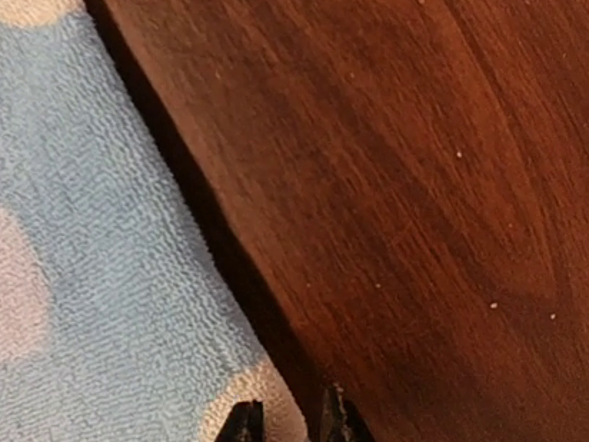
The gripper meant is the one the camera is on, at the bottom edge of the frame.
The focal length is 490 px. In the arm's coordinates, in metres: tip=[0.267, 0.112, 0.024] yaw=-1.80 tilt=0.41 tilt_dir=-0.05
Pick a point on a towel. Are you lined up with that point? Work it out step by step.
Towel: at (67, 345)
Going straight down, the gripper lands at: (297, 400)
Offset right in the picture ≈ -0.058 m
Offset up in the picture ≈ 0.010 m
Picture right, in the arm's axes = (cos(yaw), sin(yaw)) = (cos(-1.80), sin(-1.80)) = (-0.227, -0.974)
Picture up, in the arm's axes = (-sin(yaw), cos(yaw)) = (0.974, -0.227)
Move = offset right × picture right + offset up × picture up = -0.058 × (-0.227, -0.974) + 0.010 × (0.974, -0.227) = (0.023, 0.054) m
Goal = tip + move = (0.267, 0.112) + (0.023, 0.054) = (0.290, 0.166) m
Length of the move = √(0.023² + 0.054²) = 0.059 m
Lined up (within 0.02 m)? 0.059 ≥ 0.02, so no
